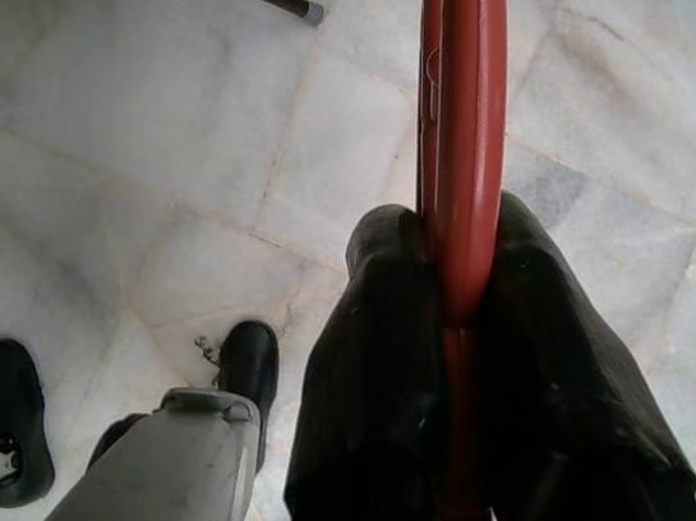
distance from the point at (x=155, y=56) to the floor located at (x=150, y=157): 13 centimeters
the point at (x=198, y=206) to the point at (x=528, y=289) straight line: 63 centimeters
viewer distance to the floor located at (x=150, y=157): 65 centimeters
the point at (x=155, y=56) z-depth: 65 centimeters
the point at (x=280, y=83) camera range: 66 centimeters
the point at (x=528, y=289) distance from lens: 6 centimeters
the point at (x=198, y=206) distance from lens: 65 centimeters
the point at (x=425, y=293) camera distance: 6 centimeters
